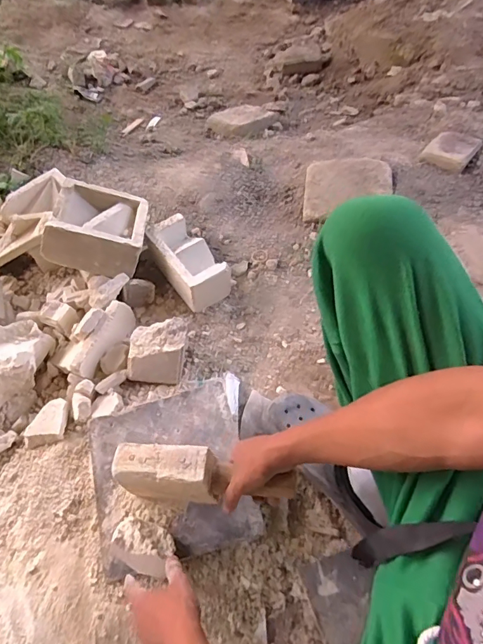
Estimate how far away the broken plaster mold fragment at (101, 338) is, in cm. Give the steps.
Edge pixels: (129, 306), (79, 377)
Real size ≈ 17.5 cm
Size in pixels = √((129 - 79)² + (377 - 306)²) = 87 px
Focal length ≈ 440 px
Depth = focal length · real size / size in pixels = 440 · 17.5 / 87 = 88.5 cm
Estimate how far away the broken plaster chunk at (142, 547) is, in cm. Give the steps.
Edge pixels: (113, 530), (173, 554)
Real size ≈ 9.0 cm
Size in pixels = √((173 - 113)² + (554 - 530)²) = 65 px
Depth = focal length · real size / size in pixels = 440 · 9.0 / 65 = 60.9 cm
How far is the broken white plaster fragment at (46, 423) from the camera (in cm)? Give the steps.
Edge pixels: (67, 400), (29, 448)
Real size ≈ 11.2 cm
Size in pixels = √((67 - 29)² + (448 - 400)²) = 61 px
Depth = focal length · real size / size in pixels = 440 · 11.2 / 61 = 80.8 cm
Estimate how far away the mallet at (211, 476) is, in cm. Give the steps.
Edge pixels: (111, 471), (297, 479)
Real size ≈ 26.3 cm
Size in pixels = √((297 - 111)² + (479 - 471)²) = 186 px
Depth = focal length · real size / size in pixels = 440 · 26.3 / 186 = 62.2 cm
